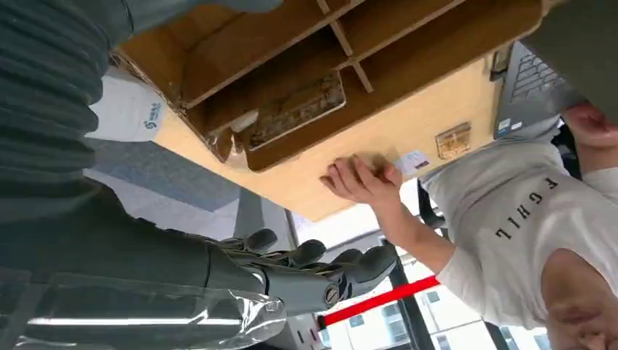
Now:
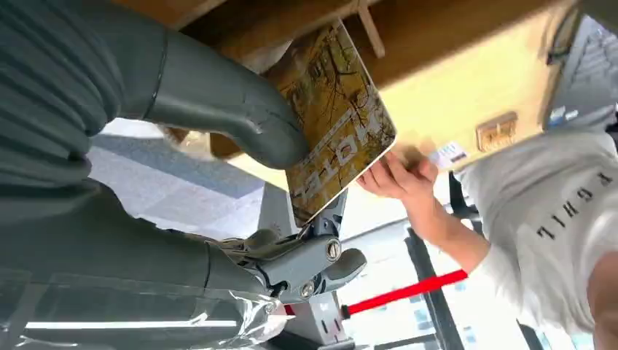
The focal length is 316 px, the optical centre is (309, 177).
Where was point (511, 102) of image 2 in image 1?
[464, 114]
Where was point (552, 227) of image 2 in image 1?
[509, 229]
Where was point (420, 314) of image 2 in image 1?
[396, 326]
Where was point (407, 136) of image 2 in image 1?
[373, 144]
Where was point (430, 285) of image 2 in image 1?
[403, 292]
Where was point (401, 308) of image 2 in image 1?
[376, 318]
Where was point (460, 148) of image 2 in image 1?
[423, 156]
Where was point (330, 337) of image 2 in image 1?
[306, 346]
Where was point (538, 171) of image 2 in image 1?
[495, 178]
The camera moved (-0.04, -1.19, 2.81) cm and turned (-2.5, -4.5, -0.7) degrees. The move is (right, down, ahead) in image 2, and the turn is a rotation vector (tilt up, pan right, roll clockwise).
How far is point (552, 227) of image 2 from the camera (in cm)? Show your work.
In image 1: (509, 229)
Lens distortion: small
With the camera's turn undone = (509, 229) rotated by (2.5, 4.5, 0.7) degrees = (544, 220)
Shift in x = 544 - 552 = -8 px, too small to triangulate
Depth by eye ≈ 71.2 cm
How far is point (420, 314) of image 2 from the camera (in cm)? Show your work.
In image 1: (396, 326)
Lens distortion: small
With the camera's turn undone = (396, 326) rotated by (2.5, 4.5, 0.7) degrees = (420, 314)
Shift in x = 420 - 420 = 0 px, too small to triangulate
Depth by eye ≈ 337.0 cm
